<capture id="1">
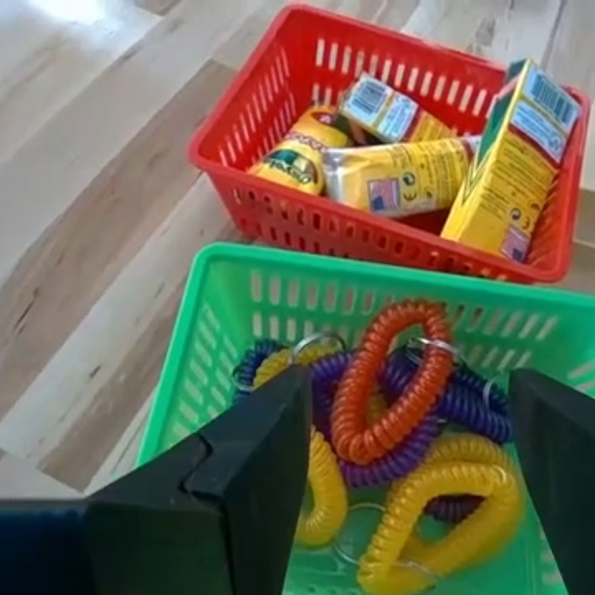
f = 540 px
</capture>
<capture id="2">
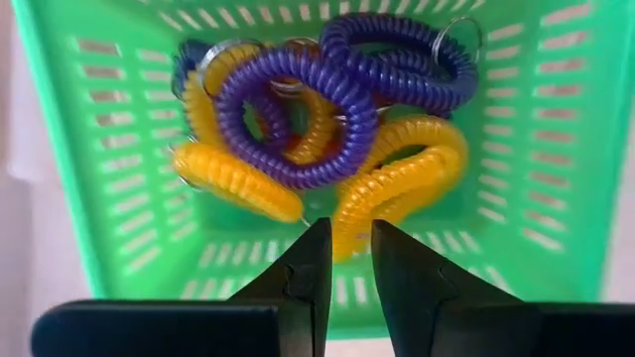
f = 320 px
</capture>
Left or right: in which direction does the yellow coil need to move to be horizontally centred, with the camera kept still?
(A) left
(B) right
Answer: B
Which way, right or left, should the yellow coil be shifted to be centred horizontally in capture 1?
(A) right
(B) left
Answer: B
